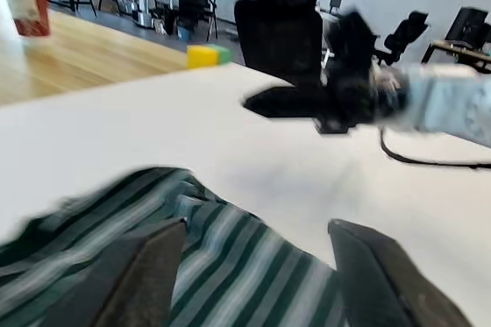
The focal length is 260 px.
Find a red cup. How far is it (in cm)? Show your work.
Pixel: (26, 0)
Endpoints: (8, 4), (47, 1)
Size in the image = sqrt((47 - 8)^2 + (4 - 1)^2) = 39 px
Actual size ≈ 7.1 cm
Depth = focal length * actual size / size in the image = 260 * 7.1 / 39 = 47.3 cm
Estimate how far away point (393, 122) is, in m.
0.27
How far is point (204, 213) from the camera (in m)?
0.23
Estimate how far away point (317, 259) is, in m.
0.22
